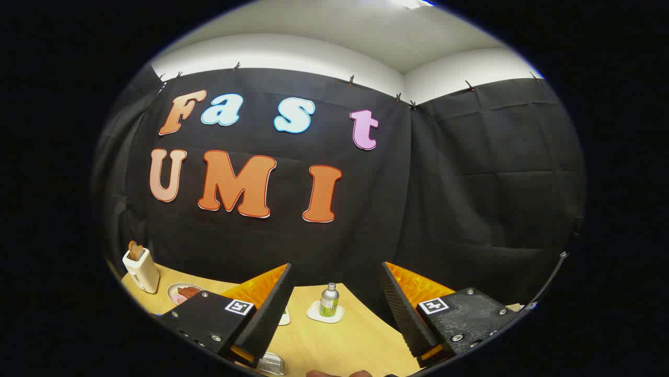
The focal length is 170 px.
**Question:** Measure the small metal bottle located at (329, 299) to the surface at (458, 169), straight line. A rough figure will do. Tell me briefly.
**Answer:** Around 80 centimetres, point to point.

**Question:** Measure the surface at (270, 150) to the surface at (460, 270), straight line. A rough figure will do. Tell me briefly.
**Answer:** Around 102 centimetres, point to point.

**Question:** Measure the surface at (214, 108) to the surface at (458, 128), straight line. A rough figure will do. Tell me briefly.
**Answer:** Around 119 centimetres, point to point.

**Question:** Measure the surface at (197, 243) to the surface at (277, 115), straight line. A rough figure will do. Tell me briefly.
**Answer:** Around 77 centimetres, point to point.

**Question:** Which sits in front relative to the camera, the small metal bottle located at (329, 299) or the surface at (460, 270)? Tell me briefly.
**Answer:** The small metal bottle located at (329, 299) is closer to the camera.

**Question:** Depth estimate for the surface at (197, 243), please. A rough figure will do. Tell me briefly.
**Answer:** Approximately 55 centimetres.

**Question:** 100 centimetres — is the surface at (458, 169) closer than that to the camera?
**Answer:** yes

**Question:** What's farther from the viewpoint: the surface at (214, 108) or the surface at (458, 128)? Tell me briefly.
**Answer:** Farther: the surface at (458, 128)

